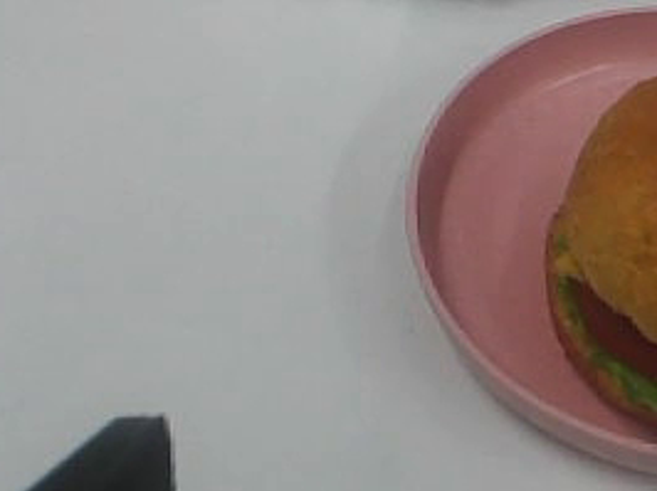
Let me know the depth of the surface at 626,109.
Its depth is about 36.8 cm.
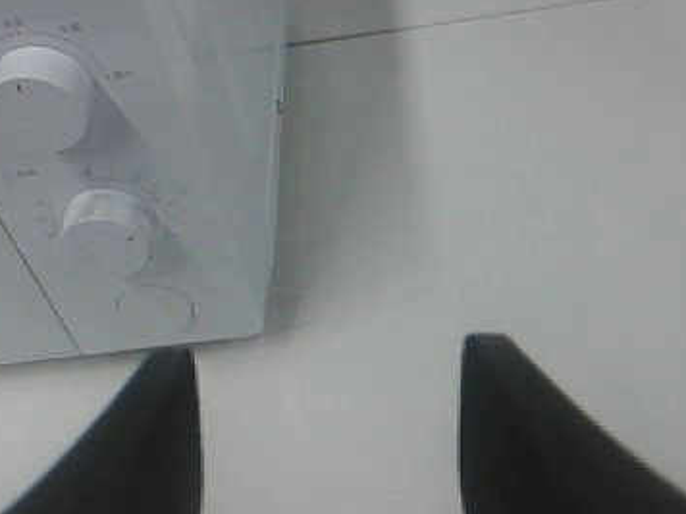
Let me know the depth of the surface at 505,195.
Its depth is about 52.1 cm.
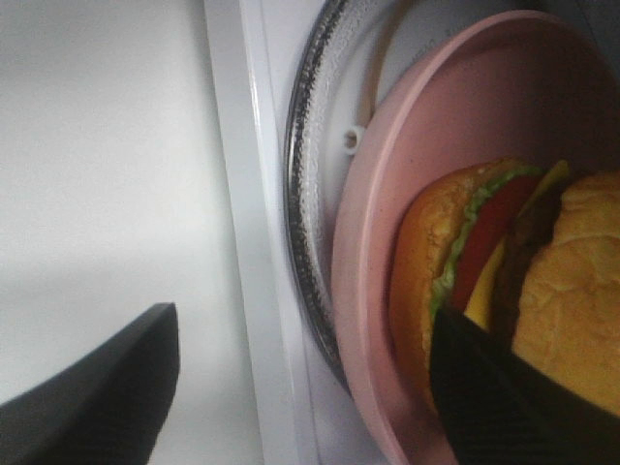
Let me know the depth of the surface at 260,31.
Its depth is about 15.9 cm.
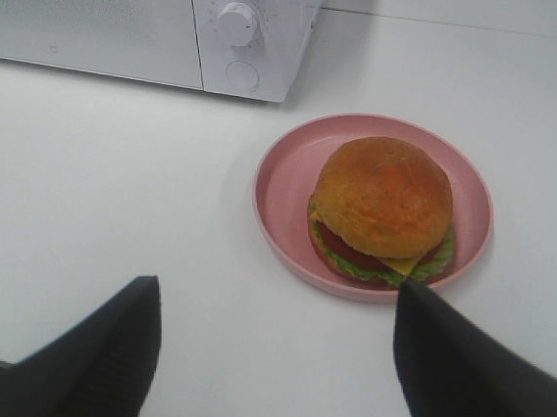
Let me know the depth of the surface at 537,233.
Its depth is about 42.3 cm.
